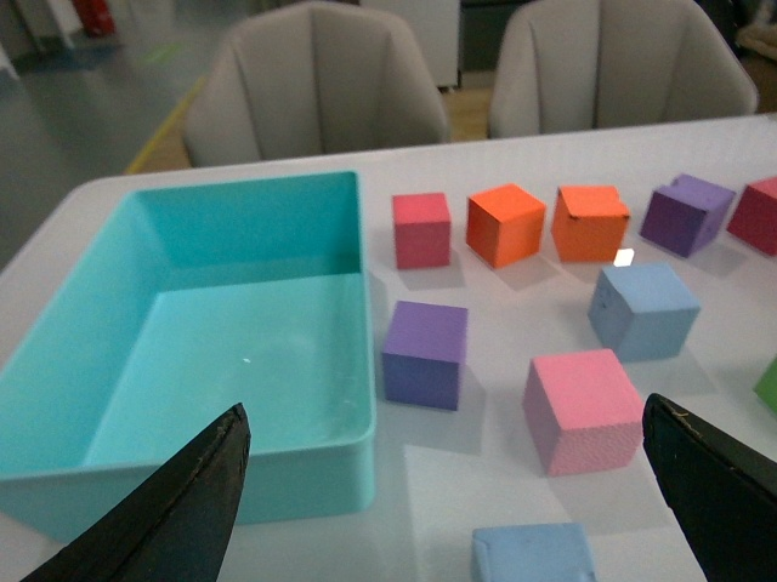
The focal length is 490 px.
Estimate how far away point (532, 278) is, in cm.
50.3
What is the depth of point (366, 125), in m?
0.907
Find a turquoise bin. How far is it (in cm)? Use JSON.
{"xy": [216, 296], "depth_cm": 50.6}
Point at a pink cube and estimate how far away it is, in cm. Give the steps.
Position in the image: (580, 399)
Endpoints: (577, 353), (590, 471)
Size in the image = √((590 − 577)² + (471 − 353)²) = 119 px
Actual size ≈ 8.0 cm
Distance from the camera = focal length × actual size ÷ size in the image = 490 × 8.0 ÷ 119 = 32.9 cm
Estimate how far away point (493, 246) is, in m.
0.498
